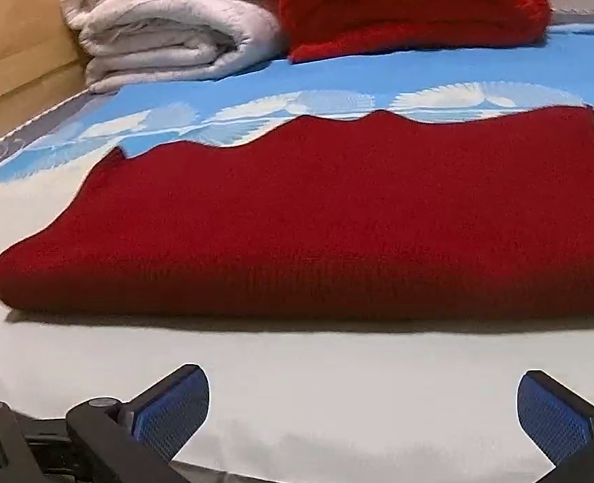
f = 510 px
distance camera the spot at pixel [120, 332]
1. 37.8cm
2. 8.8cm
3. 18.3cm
1. 37.8cm

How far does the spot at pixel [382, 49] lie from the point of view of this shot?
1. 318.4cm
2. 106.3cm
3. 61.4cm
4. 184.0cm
2. 106.3cm

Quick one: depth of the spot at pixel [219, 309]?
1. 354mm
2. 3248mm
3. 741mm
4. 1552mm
1. 354mm

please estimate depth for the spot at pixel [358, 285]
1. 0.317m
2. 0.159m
1. 0.317m

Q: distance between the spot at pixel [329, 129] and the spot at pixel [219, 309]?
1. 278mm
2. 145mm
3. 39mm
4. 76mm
1. 278mm

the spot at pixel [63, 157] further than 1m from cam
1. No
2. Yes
1. No

